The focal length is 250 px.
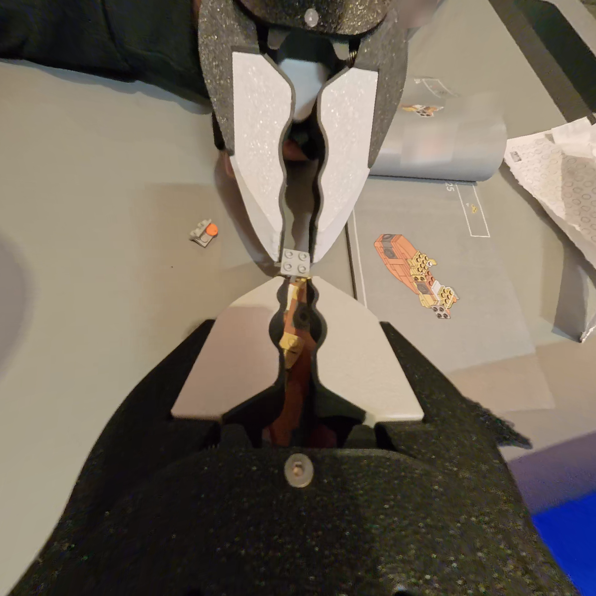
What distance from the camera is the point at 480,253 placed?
0.657 feet

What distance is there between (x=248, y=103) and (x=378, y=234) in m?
0.12

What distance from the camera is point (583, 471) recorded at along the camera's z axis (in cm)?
15.5

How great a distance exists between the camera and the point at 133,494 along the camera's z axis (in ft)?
0.15

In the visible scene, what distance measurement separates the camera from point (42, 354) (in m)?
0.14

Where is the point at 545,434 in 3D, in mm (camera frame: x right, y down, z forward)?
(158, 87, 160)

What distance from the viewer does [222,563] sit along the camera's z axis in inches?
1.53

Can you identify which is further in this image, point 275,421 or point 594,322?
point 594,322

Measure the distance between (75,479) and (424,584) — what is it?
0.16 m

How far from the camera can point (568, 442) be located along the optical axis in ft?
0.53

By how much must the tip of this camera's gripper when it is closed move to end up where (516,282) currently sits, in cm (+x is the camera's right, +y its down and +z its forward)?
(17.3, -0.3, 5.4)

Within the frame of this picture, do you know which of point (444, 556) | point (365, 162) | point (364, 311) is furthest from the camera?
point (365, 162)

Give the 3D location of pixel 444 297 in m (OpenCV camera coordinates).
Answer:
(0.106, 0.000, 0.182)

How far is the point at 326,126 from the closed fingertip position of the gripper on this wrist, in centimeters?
7.8

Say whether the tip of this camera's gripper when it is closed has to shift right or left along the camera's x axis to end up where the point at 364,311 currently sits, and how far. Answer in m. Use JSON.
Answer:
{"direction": "right", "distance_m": 0.027}

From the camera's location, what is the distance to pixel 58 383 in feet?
0.44

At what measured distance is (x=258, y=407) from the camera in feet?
0.22

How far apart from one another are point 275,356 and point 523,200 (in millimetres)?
283

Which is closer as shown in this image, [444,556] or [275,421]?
[444,556]

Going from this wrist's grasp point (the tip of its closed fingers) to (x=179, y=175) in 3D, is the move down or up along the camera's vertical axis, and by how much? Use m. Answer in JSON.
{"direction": "up", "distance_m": 0.083}

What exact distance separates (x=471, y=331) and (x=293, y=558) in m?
0.18

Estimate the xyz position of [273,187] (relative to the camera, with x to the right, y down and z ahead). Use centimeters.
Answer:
(-1.2, -5.5, 12.4)

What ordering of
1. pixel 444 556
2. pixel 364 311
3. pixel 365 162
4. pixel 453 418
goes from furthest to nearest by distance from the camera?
pixel 365 162 → pixel 364 311 → pixel 453 418 → pixel 444 556

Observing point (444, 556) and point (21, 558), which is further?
point (21, 558)

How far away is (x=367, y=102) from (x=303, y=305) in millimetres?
105

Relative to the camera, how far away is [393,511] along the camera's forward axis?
0.04m

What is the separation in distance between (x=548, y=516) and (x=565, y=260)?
0.630ft
